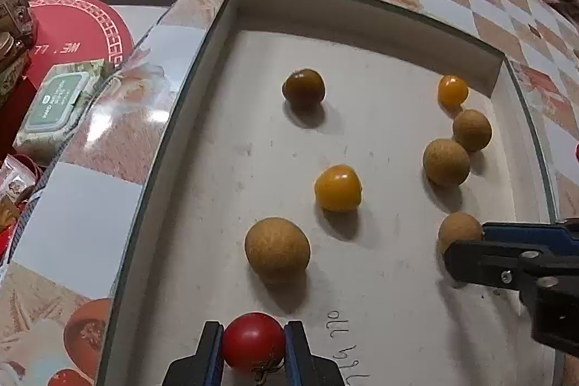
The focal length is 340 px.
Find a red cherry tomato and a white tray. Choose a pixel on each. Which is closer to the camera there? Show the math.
Red cherry tomato: at (255, 336), depth: about 10.9 cm
White tray: at (426, 343), depth: about 14.0 cm
Compare the depths: 10.9 < 14.0
Answer: red cherry tomato
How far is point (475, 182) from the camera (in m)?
0.171
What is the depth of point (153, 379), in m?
0.132
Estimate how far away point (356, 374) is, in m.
0.135
